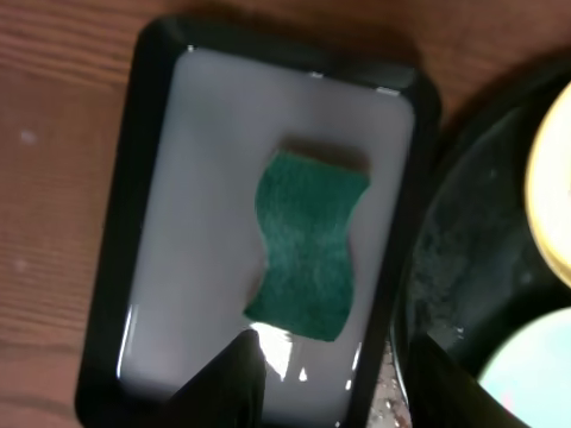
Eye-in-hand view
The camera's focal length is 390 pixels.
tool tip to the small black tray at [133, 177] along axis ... 16.1 cm
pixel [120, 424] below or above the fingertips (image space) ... below
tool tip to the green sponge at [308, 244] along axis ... 14.4 cm
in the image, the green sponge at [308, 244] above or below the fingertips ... above
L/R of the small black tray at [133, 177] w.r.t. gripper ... left
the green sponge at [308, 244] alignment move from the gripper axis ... left 1.6 cm / down 5.4 cm
